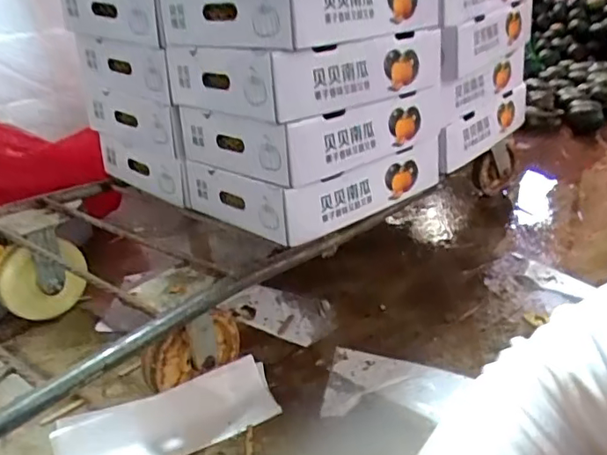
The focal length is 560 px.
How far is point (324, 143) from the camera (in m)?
0.876
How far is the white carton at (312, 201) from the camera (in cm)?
95.2
